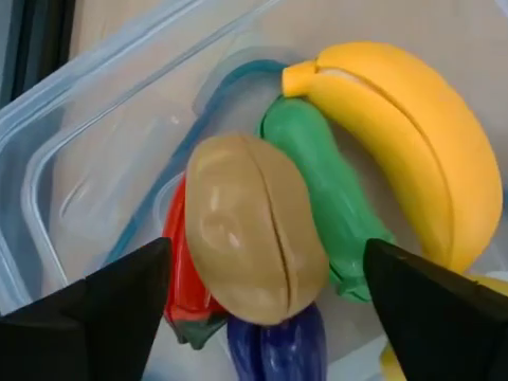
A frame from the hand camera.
If this photo were turned upside down, would the red pepper at (195, 313) show up to the left or right of the yellow banana at (376, 89)? -> Right.
If the picture were rotated 270 degrees clockwise, would the red pepper at (195, 313) appear below or above the yellow banana at (376, 89)? -> Below.
In a depth visualization where nearer surfaces are drawn brighter, which would appear darker, the tupperware at (74, 162) or the red pepper at (195, 313)? -> The tupperware.
Suppose a depth-based mist overlay is applied to the picture. Which of the yellow banana at (376, 89) or the tupperware at (74, 162) would be hidden more by the mist? -> The tupperware.
Starting at the tupperware at (74, 162) in the picture, which direction, left or right, leads horizontally to the tan potato at (258, 254)? -> Right.
If you crop this photo from the bottom edge upward, is the yellow banana at (376, 89) the last of the two to be cut away, compared with the tupperware at (74, 162)? -> Yes.
